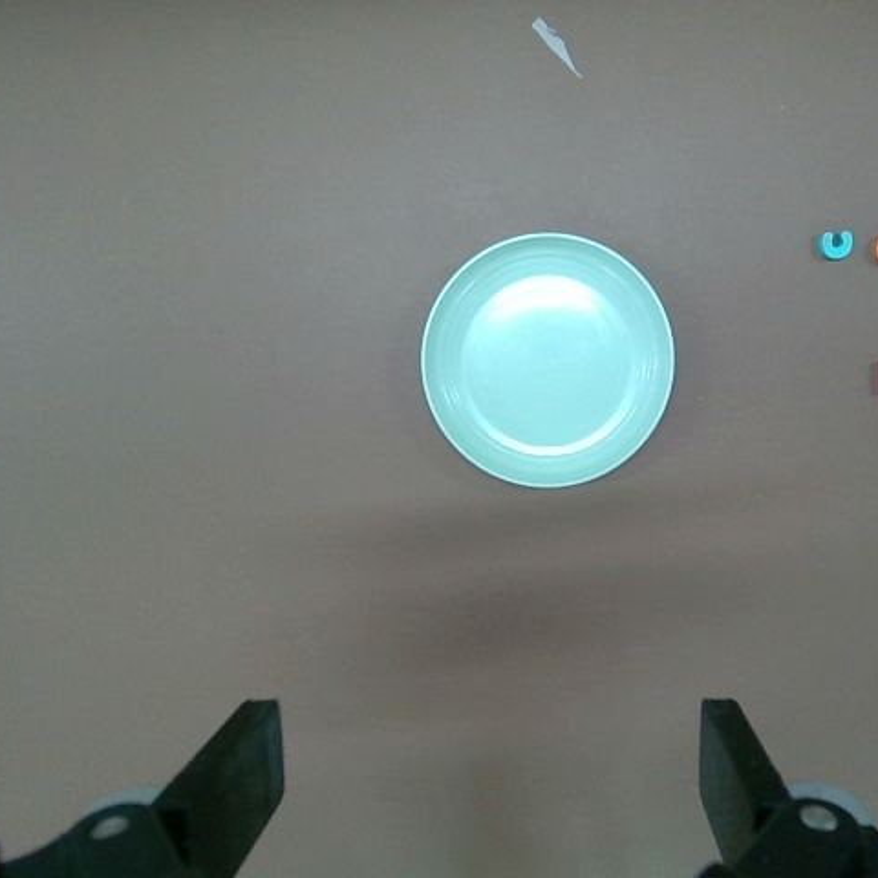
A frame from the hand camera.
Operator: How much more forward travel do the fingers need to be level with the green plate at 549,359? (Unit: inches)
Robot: 16.4 inches forward.
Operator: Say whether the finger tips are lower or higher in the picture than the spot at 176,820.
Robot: The finger tips are higher in the picture.
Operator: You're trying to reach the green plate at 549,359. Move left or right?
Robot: I'm going with right.
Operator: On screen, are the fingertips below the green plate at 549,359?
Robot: Yes.
